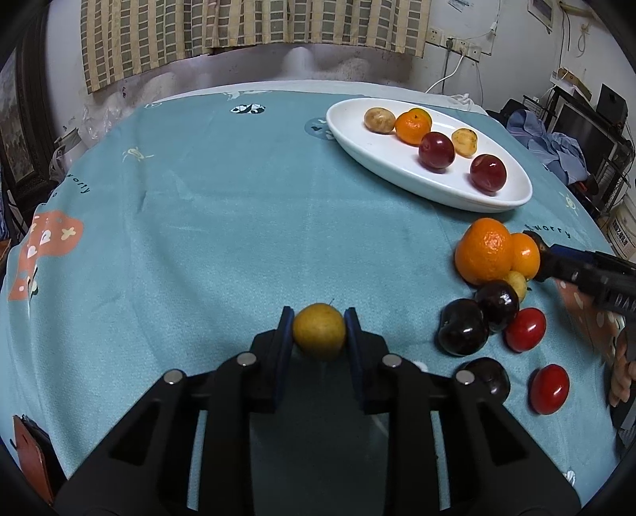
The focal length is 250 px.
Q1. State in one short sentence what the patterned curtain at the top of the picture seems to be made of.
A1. It seems to be made of woven fabric.

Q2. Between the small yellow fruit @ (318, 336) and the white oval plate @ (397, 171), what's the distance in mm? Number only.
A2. 133

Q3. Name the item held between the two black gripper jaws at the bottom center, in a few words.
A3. A small round yellowish-brown fruit

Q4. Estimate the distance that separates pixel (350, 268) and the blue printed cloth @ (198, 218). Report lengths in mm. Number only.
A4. 117

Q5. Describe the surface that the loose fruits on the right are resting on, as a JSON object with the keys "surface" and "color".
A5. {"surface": "table covered with a printed cloth", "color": "teal blue"}

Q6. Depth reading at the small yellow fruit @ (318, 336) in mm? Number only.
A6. 98

